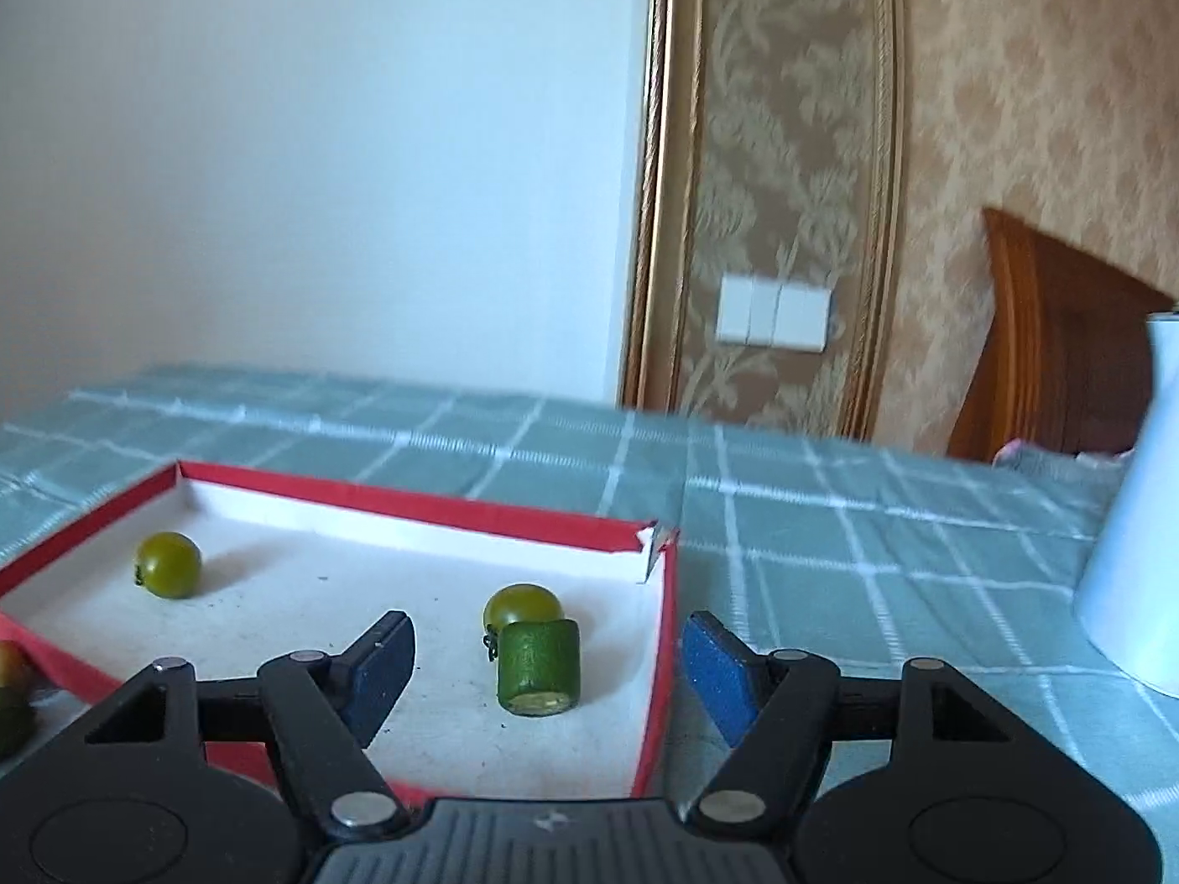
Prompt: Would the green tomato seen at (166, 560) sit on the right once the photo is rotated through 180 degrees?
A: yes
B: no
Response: A

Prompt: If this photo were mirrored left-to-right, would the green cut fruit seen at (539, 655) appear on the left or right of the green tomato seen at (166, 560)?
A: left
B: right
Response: A

